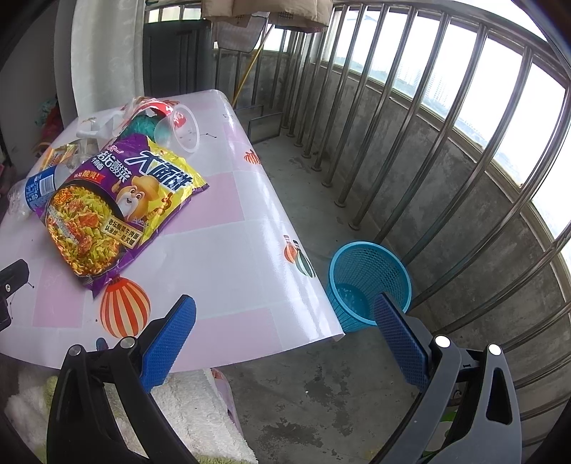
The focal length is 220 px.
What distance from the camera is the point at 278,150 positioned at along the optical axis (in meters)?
1.306

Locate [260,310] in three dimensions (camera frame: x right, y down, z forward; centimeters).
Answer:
(-2.0, 6.5, 18.7)

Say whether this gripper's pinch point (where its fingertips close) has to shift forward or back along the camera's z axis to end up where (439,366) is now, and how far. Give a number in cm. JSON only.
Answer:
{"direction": "back", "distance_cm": 8.1}

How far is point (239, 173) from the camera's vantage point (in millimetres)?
309

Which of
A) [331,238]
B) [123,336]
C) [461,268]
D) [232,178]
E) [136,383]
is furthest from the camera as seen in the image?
[331,238]

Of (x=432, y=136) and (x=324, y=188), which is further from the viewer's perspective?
(x=324, y=188)

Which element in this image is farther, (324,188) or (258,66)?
(258,66)

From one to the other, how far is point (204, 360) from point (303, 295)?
0.108m

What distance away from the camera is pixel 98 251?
176 mm

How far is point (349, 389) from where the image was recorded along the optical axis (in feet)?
1.758

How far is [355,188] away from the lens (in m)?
1.098

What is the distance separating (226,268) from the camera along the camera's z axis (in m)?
0.209

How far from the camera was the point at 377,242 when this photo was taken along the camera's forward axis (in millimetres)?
829

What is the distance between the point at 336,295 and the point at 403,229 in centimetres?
53.6

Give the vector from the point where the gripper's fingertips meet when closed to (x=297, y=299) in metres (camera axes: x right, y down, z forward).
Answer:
(0.012, 0.023, 0.071)

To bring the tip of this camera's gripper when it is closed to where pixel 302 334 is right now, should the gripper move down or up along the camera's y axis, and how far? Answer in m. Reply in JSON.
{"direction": "down", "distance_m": 0.048}

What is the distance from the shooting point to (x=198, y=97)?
0.544 metres

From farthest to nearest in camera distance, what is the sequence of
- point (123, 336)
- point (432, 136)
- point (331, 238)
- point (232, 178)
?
point (331, 238)
point (432, 136)
point (232, 178)
point (123, 336)

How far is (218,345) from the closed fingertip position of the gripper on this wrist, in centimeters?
8.3

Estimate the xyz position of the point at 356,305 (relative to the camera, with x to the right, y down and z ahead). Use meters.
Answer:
(0.240, 0.227, 0.679)

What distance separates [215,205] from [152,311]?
146mm

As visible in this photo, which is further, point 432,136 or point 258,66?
point 258,66

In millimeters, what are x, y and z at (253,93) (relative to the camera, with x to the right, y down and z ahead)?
(-239, -1112, 1455)

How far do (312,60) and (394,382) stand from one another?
5.670ft

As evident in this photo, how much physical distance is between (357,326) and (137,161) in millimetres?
575

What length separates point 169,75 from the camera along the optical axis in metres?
0.731

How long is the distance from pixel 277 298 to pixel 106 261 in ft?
0.596
